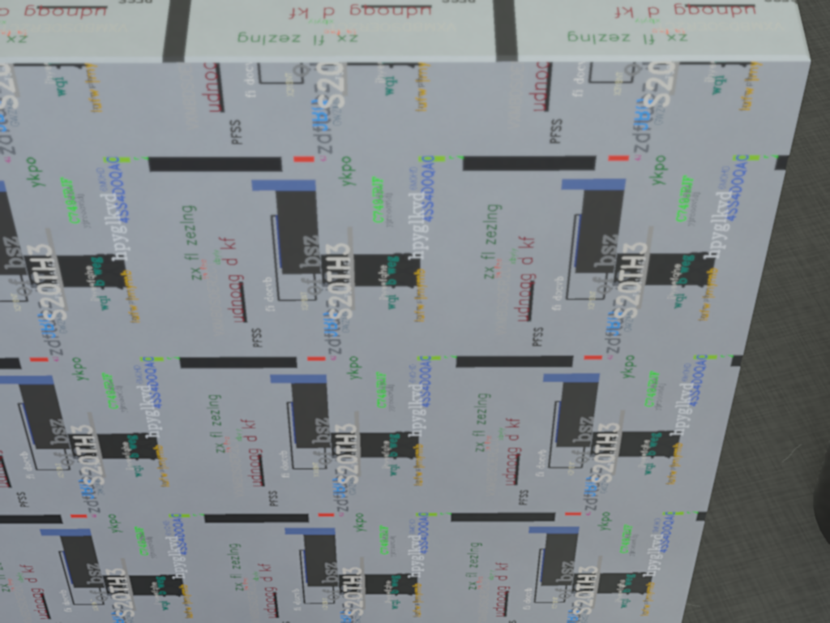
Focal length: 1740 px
(1) What's the camera depth reading for the point at 1,216? Reply in plain English.
Solution: 35.5 centimeters or so.
(2) Need depth of the point at 473,491 from the camera. Reply in plain English.
Solution: It's about 43.0 centimeters away.
(3) Which sits in front relative to the camera, the point at 195,172 or the point at 160,401? Reply in plain English.
Solution: the point at 195,172
